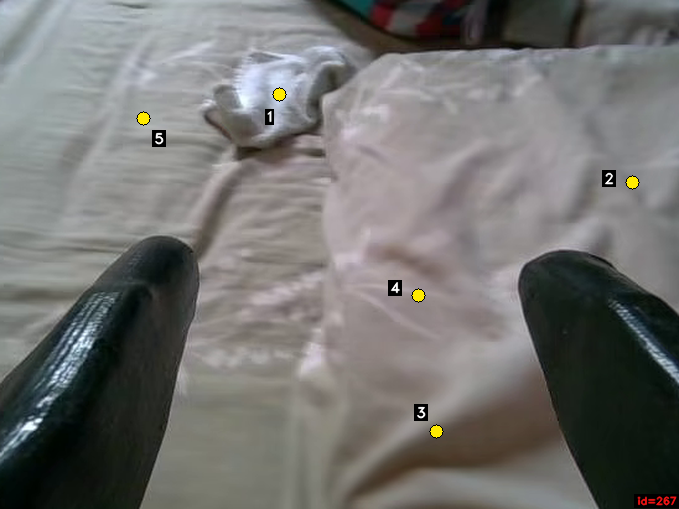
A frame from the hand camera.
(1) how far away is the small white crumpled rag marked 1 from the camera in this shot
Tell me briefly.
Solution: 54.7 centimetres, roughly.
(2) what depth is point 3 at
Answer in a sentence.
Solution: The depth is 23.2 centimetres.
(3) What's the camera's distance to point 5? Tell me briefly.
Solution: 54.4 centimetres or so.
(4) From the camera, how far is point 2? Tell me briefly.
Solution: Looks like 33.0 centimetres.
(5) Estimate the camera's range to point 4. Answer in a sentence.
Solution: The depth is 28.5 centimetres.
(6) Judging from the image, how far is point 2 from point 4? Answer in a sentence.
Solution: I'd say 17.1 centimetres.
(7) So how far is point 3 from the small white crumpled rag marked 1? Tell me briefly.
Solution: Looks like 42.3 centimetres.
